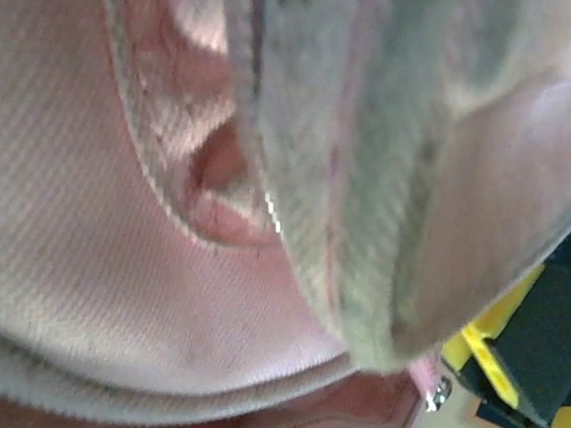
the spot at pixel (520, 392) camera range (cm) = 19.0
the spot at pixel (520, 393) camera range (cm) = 19.0
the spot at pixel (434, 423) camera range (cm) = 74.0
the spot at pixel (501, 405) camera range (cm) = 24.5
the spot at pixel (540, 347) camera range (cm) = 18.9
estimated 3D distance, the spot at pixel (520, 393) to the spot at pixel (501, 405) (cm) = 6.3
